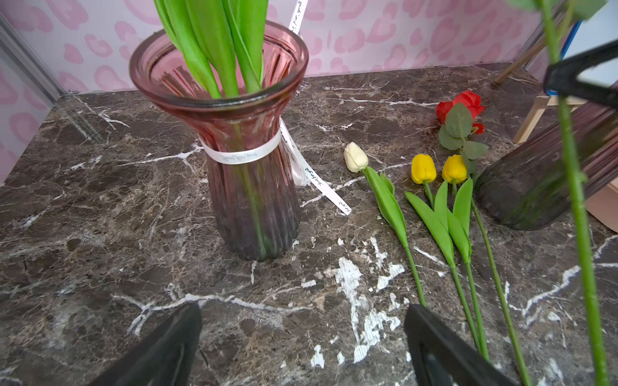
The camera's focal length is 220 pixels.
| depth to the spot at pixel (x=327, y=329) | 240 millimeters |
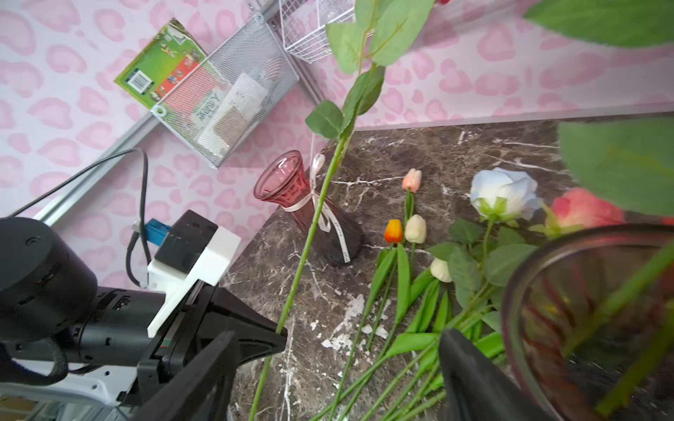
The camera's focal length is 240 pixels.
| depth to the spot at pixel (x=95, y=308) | 184 millimeters |
